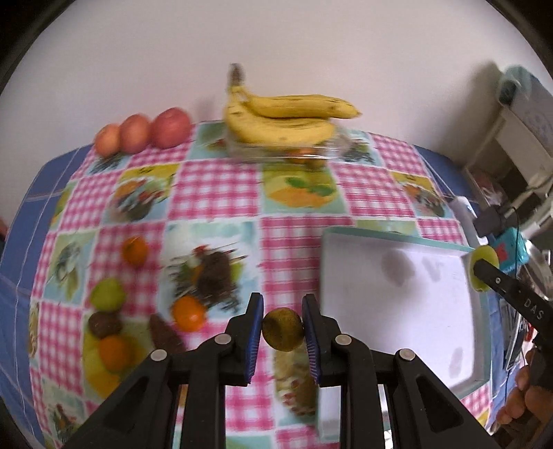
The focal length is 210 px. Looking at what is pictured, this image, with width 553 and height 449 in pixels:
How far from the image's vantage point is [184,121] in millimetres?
296

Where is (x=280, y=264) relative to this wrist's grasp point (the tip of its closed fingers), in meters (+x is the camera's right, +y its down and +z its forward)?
(0.000, -0.011, 0.108)

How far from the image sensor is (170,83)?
28.0 centimetres

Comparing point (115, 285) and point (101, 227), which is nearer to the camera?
point (115, 285)

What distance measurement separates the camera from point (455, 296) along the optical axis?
0.236 meters

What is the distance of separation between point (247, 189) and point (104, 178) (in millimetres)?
276

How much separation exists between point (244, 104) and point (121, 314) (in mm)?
320

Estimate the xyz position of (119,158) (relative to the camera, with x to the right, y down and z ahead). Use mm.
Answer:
(-315, -167, 303)

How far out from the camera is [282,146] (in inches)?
10.21

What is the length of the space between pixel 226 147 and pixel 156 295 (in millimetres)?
257

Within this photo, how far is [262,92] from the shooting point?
0.327 meters

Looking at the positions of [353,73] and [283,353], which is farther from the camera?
[353,73]

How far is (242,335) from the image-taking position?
0.083m

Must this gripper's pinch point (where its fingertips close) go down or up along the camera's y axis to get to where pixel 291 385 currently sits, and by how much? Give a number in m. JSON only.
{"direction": "down", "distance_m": 0.108}

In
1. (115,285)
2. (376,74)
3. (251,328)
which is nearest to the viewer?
(251,328)

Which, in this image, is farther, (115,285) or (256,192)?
(256,192)

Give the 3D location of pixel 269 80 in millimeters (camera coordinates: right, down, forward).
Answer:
(-19, -300, 308)

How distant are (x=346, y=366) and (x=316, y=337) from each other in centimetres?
1.9

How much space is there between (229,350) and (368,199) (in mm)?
287

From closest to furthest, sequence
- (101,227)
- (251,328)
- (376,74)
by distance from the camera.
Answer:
(251,328), (101,227), (376,74)

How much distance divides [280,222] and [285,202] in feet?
0.102

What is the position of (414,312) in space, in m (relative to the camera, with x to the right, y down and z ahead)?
(0.171, 0.088, 0.221)

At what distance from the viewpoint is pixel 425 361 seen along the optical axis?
0.627 feet

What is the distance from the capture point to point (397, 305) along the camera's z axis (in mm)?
224

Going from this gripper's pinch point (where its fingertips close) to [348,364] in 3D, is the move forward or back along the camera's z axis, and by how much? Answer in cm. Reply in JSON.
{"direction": "back", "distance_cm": 6.7}

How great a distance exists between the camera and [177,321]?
17.4cm

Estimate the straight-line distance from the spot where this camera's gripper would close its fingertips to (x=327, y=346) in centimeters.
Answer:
5.9
